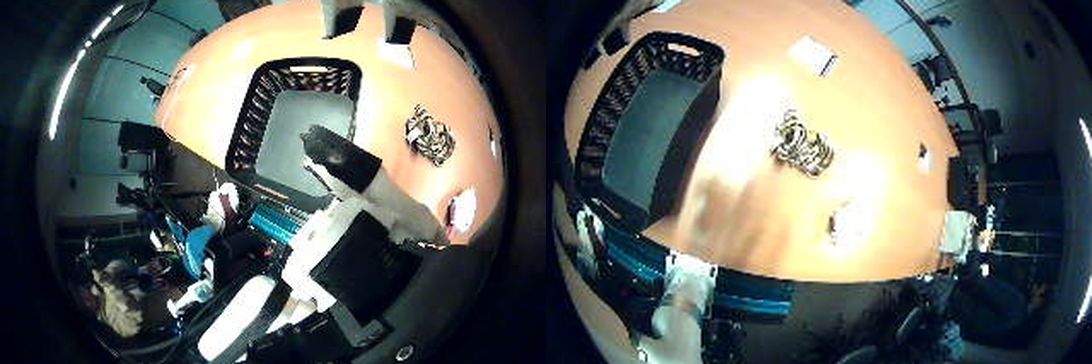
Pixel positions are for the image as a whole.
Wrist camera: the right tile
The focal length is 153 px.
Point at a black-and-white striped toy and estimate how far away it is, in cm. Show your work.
Position in the image: (803, 144)
Opposite edges: (777, 127), (824, 170)
Apparent size = sqrt((824 - 777)^2 + (170 - 127)^2) = 64 px
True size: about 15.6 cm
Depth = focal length * true size / apparent size = 153 * 15.6 / 64 = 37.3 cm
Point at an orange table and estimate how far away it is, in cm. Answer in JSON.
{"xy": [731, 189], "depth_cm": 32.1}
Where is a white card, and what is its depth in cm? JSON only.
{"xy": [813, 57], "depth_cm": 43.7}
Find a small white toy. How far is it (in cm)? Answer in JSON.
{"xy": [844, 225], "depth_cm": 41.5}
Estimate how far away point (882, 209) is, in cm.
60.2
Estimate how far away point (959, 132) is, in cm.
235.2
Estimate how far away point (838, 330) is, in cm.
133.9
